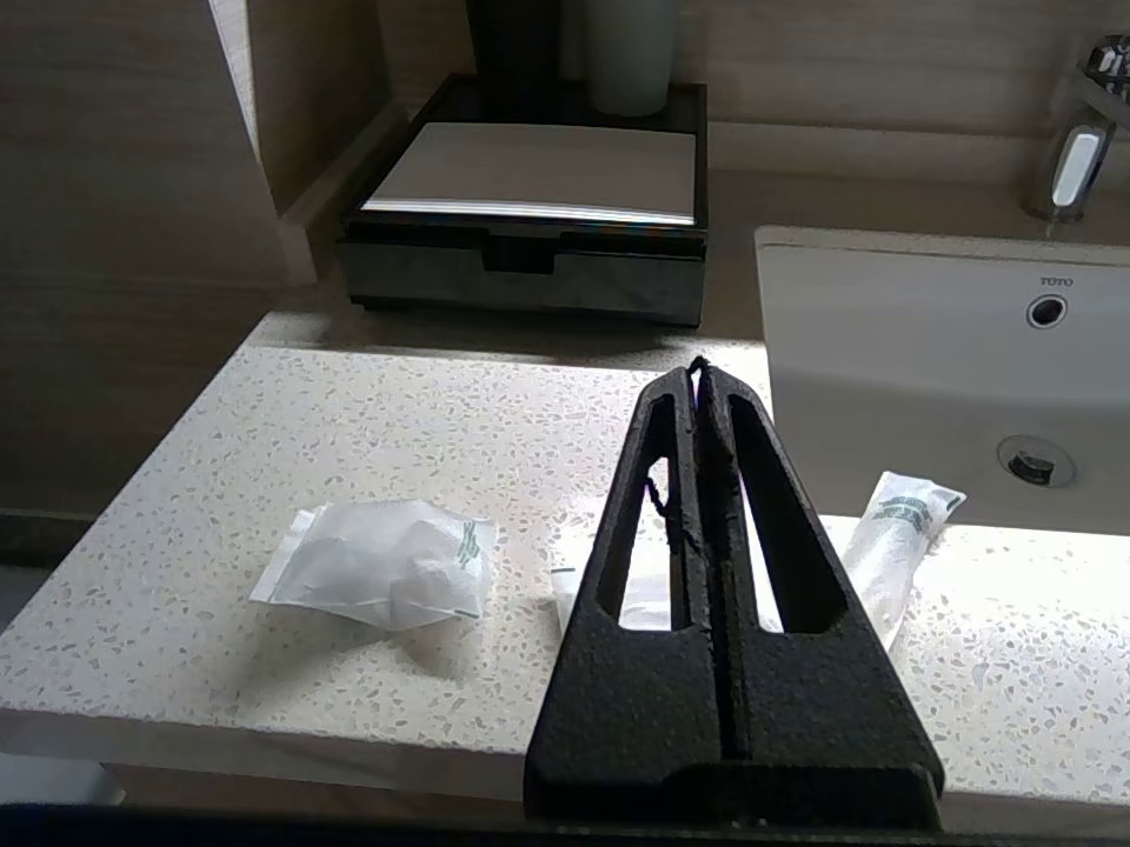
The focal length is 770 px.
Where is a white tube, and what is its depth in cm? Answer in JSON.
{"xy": [893, 545], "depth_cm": 33.7}
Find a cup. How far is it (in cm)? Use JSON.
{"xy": [632, 52], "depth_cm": 56.5}
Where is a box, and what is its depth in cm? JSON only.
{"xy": [526, 224], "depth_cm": 44.9}
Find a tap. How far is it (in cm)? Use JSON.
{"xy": [1104, 106], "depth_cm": 53.9}
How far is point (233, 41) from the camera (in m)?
0.432
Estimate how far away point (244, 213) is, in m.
0.489
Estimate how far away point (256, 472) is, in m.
0.396
